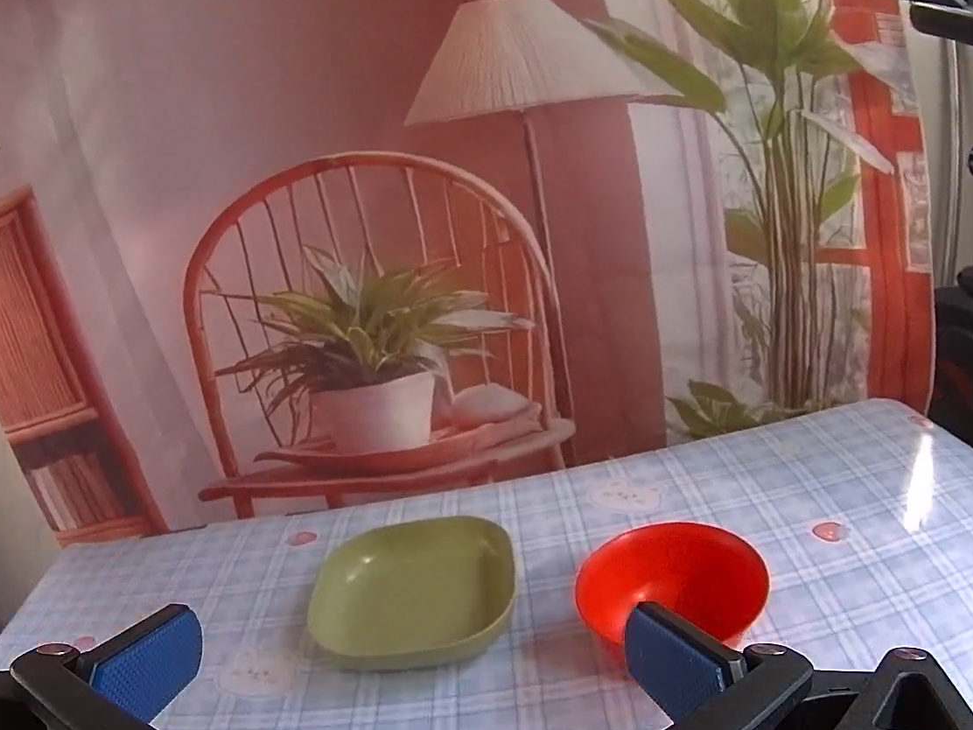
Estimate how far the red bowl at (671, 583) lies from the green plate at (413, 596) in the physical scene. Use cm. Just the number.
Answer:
19.0
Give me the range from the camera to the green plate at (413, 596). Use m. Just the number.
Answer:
0.486
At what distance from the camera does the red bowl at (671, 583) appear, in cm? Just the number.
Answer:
40.9
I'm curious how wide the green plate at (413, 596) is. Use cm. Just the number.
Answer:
15.0
